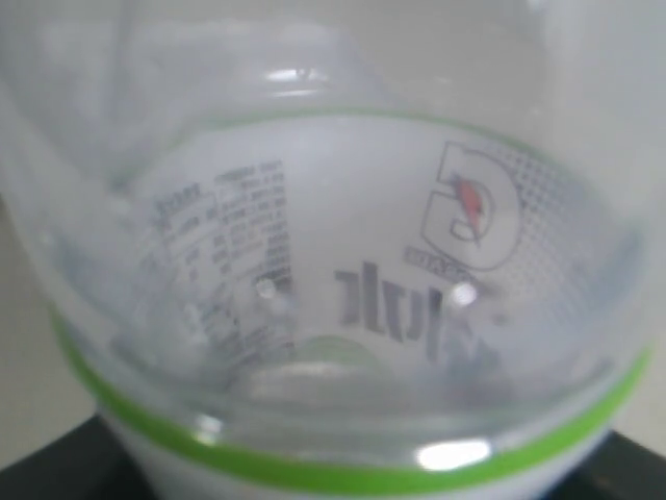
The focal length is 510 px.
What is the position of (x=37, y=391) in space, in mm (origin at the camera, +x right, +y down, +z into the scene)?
(-111, 62, 196)

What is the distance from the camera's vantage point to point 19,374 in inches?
7.85

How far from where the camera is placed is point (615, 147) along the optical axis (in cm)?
37.6

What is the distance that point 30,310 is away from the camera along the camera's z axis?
21.9 centimetres

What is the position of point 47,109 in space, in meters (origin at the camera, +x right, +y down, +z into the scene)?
(-0.163, -0.067, 0.297)

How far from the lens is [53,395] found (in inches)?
7.71

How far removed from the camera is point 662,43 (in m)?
0.405

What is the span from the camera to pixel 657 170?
1.185 feet

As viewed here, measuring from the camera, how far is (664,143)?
0.378m

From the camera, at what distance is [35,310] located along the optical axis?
220mm

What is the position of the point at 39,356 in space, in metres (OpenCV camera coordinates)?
(-0.116, 0.052, 0.205)

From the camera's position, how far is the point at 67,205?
260mm

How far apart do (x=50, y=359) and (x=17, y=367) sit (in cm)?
1.2
